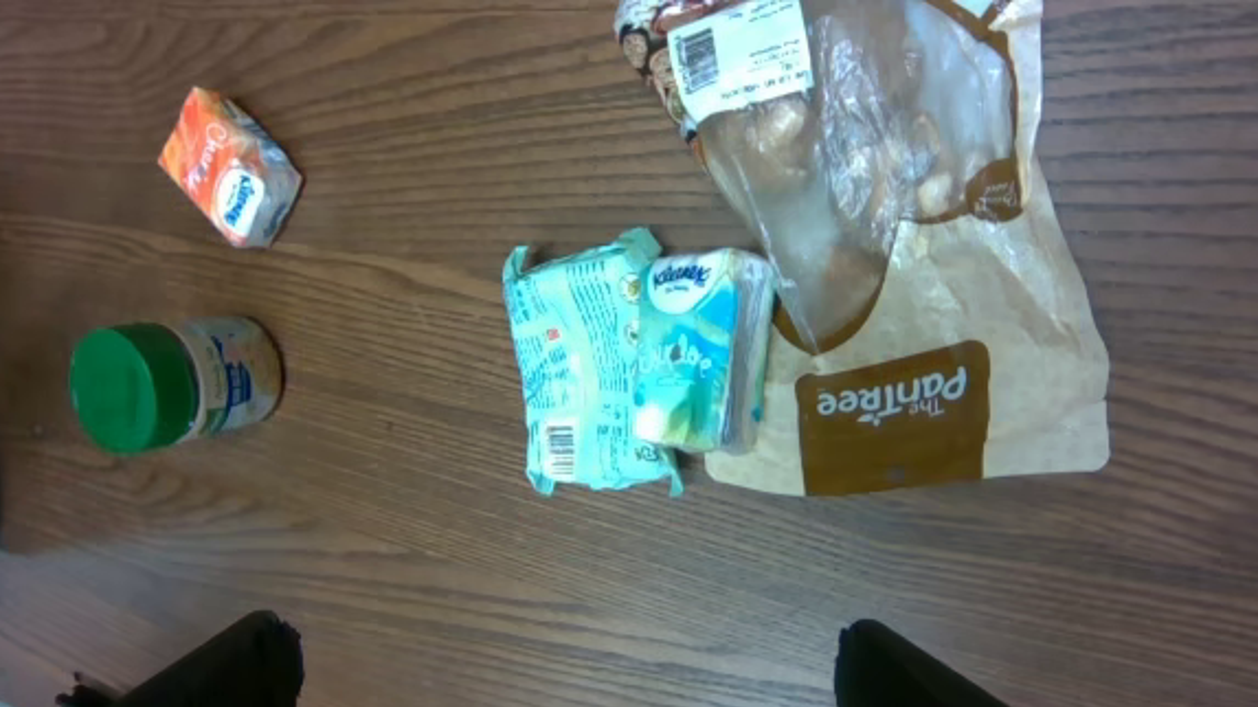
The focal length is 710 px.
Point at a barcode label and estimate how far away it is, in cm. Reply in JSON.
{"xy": [738, 51], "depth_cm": 25.8}
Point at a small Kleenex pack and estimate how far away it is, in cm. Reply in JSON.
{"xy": [697, 350], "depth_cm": 26.3}
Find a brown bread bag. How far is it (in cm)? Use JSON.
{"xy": [918, 286], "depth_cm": 25.9}
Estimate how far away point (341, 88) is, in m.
0.38
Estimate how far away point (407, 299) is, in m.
0.38
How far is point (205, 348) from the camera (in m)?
0.38
